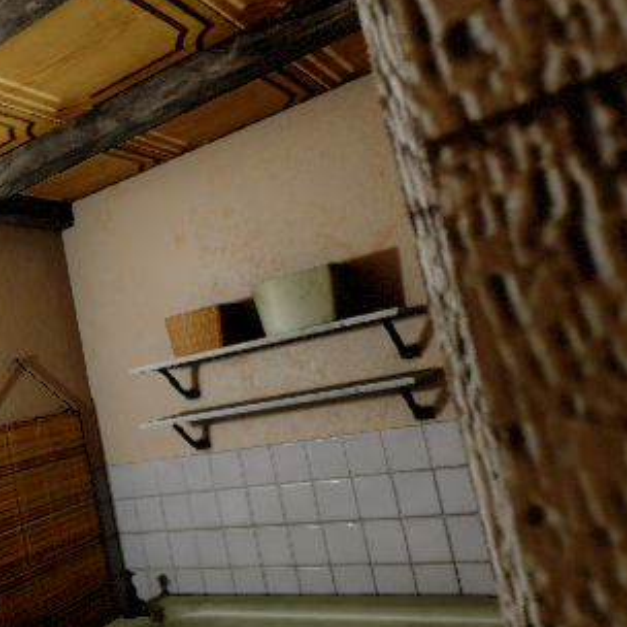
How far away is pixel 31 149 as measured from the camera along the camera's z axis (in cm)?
258

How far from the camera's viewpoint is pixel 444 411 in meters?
2.76

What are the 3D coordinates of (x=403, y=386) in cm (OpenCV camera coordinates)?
(31, 28, 258)

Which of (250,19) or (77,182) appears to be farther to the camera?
(77,182)

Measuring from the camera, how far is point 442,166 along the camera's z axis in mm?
353

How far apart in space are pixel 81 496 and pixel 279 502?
1029mm

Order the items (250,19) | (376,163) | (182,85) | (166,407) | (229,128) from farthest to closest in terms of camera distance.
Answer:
(166,407) → (229,128) → (376,163) → (182,85) → (250,19)

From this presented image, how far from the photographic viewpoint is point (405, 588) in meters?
2.83

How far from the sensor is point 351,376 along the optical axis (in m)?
2.90

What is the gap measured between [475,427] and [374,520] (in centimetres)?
251

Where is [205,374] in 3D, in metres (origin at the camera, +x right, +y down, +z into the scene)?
(-0.55, 0.30, 3.19)

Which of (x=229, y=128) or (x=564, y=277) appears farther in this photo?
(x=229, y=128)

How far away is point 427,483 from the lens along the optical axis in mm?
2790

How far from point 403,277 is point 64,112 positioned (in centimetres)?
150

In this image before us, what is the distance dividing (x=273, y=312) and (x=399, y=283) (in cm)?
53

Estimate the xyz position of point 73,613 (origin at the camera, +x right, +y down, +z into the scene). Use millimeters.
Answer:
(-1156, 1436, 2997)

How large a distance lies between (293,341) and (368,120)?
996 mm

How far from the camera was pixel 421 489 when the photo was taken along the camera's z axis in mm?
2799

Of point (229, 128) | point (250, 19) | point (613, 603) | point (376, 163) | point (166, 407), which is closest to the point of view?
point (613, 603)

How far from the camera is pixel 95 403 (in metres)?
3.46

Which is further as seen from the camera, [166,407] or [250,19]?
[166,407]

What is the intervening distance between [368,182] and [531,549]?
261cm

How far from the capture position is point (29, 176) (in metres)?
2.65
